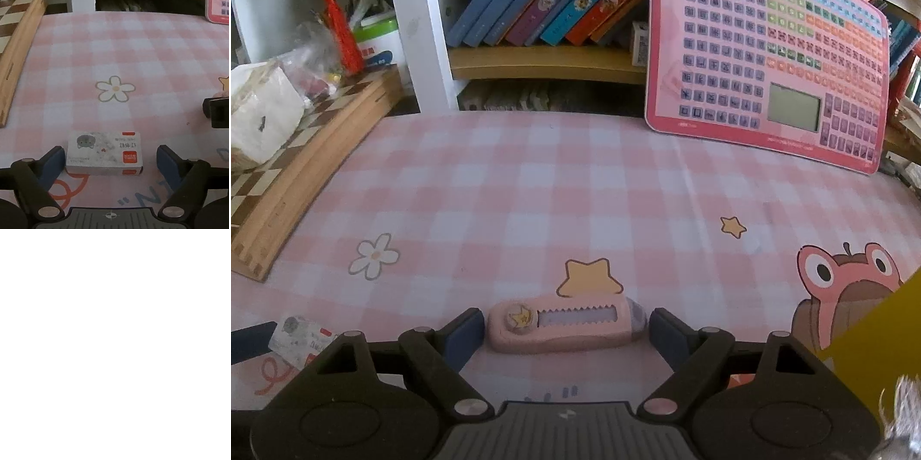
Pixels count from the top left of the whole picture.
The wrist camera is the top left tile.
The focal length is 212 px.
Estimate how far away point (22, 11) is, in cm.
23.7
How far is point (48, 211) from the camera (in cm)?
6.1
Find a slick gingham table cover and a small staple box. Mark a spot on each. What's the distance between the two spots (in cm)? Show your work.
Slick gingham table cover: pixel (140, 50), depth ~ 26.4 cm
Small staple box: pixel (104, 153), depth ~ 15.1 cm
Gap in the image plane ~ 10.9 cm
Depth gap = 26.4 - 15.1 = 11.3 cm
Total distance = sqrt(gap in the image plane**2 + depth gap**2) = sqrt(10.9**2 + 11.3**2) = 15.7 cm
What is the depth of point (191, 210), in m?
0.060
